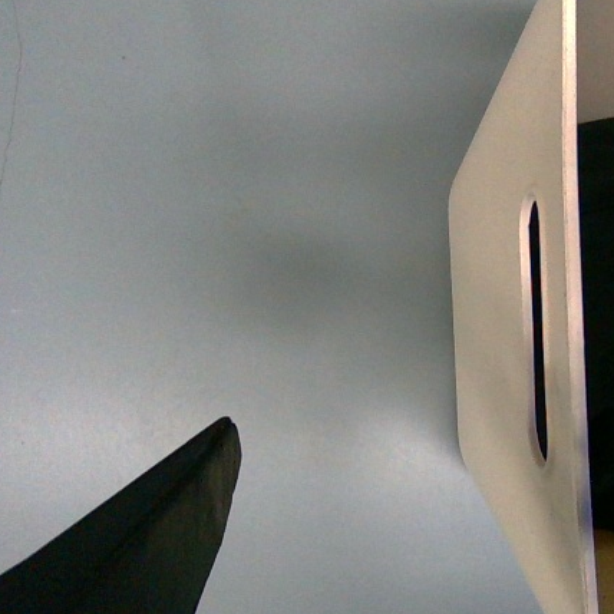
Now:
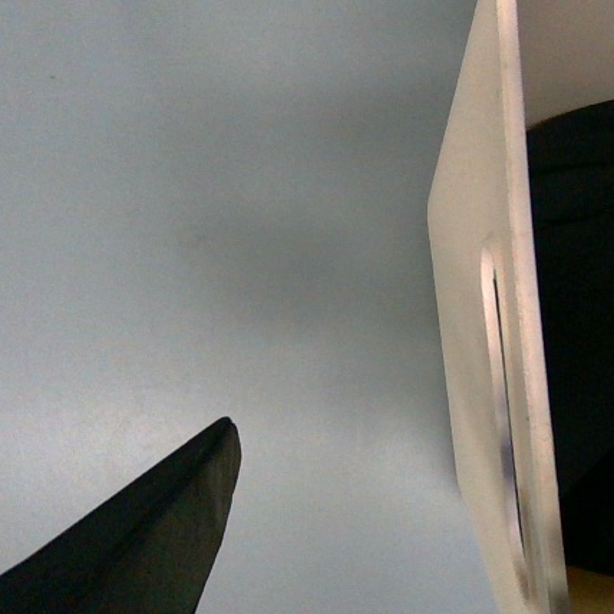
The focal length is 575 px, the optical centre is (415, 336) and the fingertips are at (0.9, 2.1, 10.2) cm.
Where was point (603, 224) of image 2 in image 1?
[602, 222]
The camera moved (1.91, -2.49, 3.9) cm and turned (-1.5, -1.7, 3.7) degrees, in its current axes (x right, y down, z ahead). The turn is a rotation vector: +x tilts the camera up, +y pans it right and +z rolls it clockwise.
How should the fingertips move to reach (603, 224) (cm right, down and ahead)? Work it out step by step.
Same point in image 1: (602, 222)
Lens distortion: small
With the camera's turn undone = (602, 222) rotated by (1.5, 1.7, -3.7) degrees = (614, 192)
Parallax in y = 192 − 224 = -32 px
Pixels from centre = 192 − 336 = -144 px
Depth = (focal length × move down − pixels from centre × move ahead) ÷ parallax = (575 × (-2.49) − (-144) × 3.9) ÷ (-32) = (-1431.75 − (-561.6)) ÷ (-32) = -870.15 ÷ (-32) = 27.2 cm
Right of the camera = (x − centre x) × depth ÷ focal length = (603 − 415) × 27.2 ÷ 575 = 8.9 cm
Down from the camera = (y − centre y) × depth ÷ focal length = (224 − 336) × 27.2 ÷ 575 = -5.3 cm
From the fingertips = (right, down, depth) − fingertips = (8.9, -5.3, 27.2) − (0.9, 2.1, 10.2) = (8.0, -7.4, 17.0) cm
If I closed now, would that point be between the fingertips? no
